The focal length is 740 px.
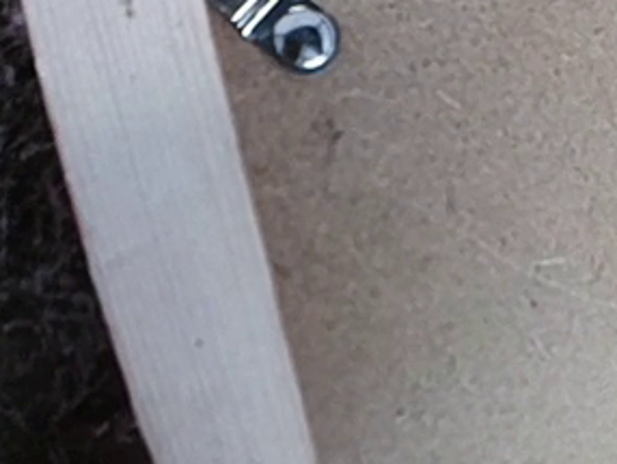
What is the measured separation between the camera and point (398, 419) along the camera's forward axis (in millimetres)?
90

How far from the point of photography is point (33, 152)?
7.8 centimetres

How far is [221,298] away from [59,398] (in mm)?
23

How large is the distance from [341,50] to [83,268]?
0.039 meters

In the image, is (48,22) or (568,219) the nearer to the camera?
(48,22)

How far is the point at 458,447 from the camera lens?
9.2 cm

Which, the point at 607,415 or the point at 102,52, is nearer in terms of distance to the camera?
the point at 102,52

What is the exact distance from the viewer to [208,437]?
80mm

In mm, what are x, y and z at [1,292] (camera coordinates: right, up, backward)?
(-35, -6, -78)

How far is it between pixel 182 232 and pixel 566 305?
0.051 m

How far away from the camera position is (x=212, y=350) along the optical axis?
0.263 feet

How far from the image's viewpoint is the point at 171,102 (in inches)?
3.06

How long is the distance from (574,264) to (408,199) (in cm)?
2.6

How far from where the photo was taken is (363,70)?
3.40 inches

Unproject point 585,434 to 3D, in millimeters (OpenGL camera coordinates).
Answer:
(39, -28, -97)

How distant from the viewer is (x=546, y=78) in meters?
0.092

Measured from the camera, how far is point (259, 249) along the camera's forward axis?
3.18 inches

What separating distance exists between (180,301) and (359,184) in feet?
0.082

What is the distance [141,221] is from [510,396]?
0.052m

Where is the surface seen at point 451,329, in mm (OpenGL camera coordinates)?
(18, -12, -91)
